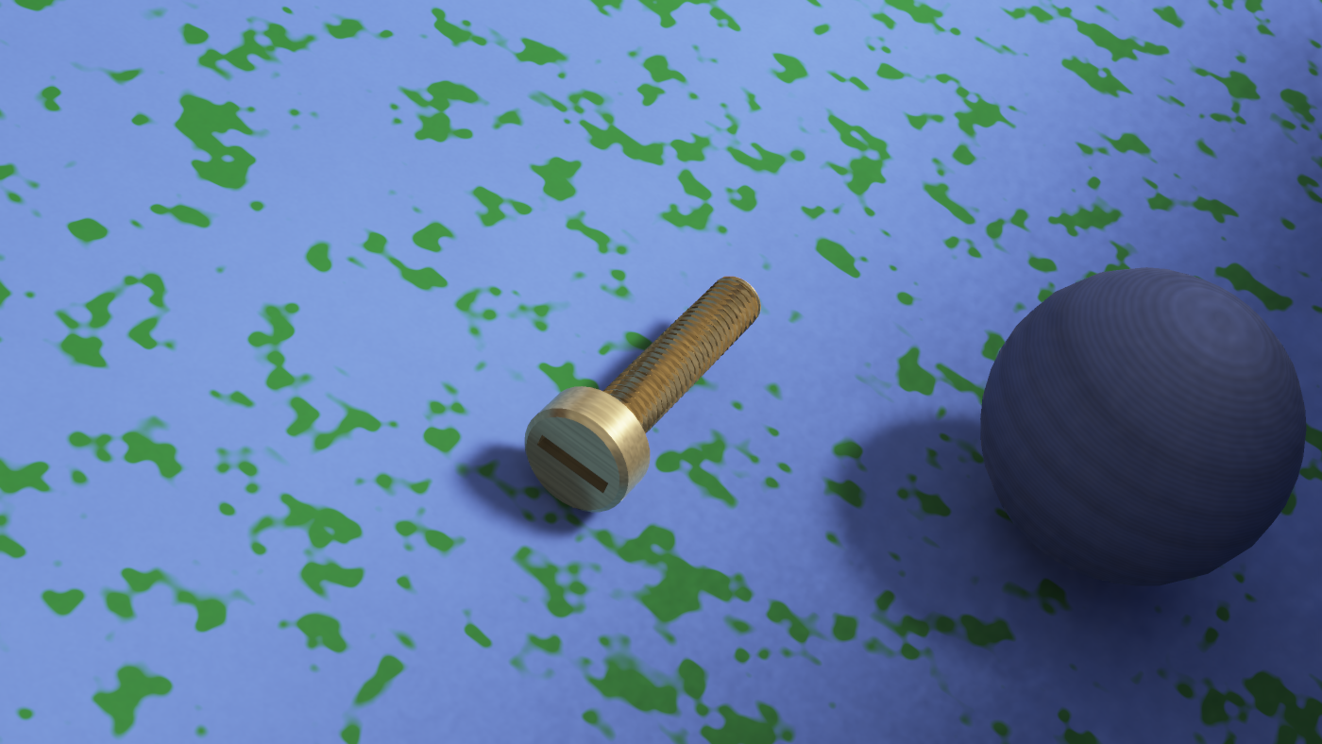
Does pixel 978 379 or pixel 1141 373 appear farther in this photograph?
pixel 978 379

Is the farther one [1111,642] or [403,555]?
[1111,642]

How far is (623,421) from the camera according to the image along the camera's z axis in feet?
0.874

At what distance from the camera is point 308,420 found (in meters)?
0.269

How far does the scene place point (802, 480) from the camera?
292 millimetres

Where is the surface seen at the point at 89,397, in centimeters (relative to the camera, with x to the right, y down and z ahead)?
(-6.9, 0.3, 25.9)

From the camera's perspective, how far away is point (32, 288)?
0.267m

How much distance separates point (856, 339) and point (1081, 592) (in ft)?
0.163

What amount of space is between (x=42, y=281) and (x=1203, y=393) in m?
0.146

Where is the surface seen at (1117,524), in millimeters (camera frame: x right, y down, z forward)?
(58, 19, 274)

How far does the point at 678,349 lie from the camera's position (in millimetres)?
284

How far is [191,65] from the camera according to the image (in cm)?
30.5

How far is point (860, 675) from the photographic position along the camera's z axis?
0.272 metres

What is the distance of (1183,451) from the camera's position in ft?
0.884

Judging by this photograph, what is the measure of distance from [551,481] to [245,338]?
4.3cm

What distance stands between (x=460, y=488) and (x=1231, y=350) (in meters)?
0.099
